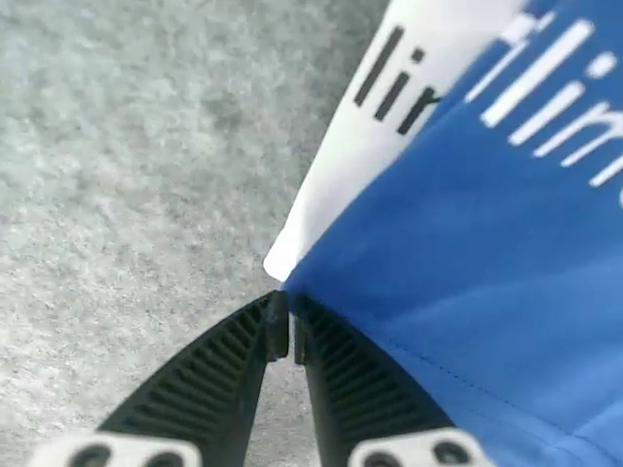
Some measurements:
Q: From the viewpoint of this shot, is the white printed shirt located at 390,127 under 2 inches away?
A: no
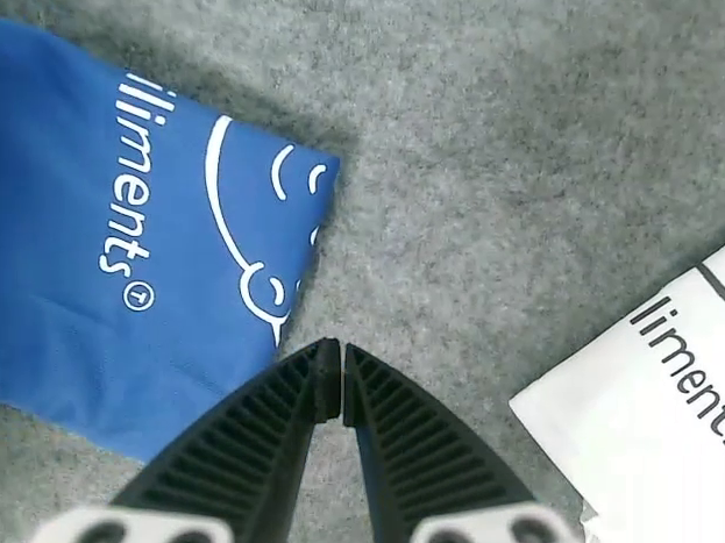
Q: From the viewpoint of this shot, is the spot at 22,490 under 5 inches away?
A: no
